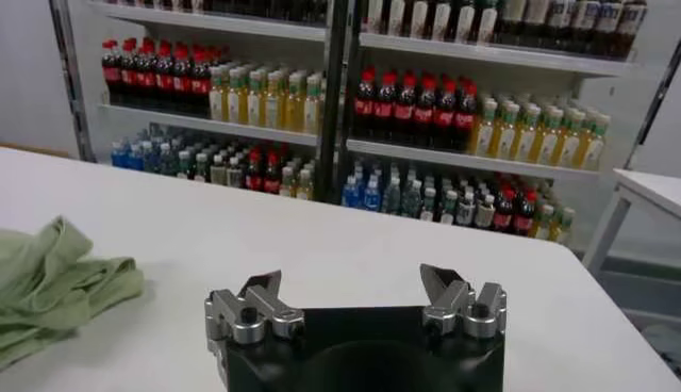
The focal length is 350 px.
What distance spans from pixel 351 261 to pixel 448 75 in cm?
125.2

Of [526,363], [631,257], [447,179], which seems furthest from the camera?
[631,257]

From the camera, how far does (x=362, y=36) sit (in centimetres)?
117.1

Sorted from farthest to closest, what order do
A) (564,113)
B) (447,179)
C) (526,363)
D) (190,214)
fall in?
(447,179) → (564,113) → (190,214) → (526,363)

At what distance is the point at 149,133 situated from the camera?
164.0cm

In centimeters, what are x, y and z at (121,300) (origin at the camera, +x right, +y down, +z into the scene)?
(-22.2, 10.0, 34.9)

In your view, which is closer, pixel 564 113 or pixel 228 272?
pixel 228 272

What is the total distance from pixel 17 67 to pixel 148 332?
2606 mm

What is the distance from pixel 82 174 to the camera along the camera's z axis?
1.968ft

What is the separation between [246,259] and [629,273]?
246.9cm

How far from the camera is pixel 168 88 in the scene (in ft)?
4.418

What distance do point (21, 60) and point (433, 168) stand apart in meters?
2.402

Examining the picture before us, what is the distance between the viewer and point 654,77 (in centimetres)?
105.1

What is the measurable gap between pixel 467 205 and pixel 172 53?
4.112 ft

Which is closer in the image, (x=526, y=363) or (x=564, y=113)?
(x=526, y=363)

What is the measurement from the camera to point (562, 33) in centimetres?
114.0

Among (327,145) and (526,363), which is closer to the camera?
(526,363)

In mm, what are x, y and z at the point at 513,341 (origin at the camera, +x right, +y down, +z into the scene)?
(174, 146, 362)

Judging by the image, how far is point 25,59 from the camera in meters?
2.023

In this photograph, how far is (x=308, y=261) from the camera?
446mm

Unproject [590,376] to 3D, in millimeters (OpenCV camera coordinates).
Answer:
(233, 167, 332)

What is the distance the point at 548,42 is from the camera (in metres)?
1.159

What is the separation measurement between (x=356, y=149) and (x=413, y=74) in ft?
1.263
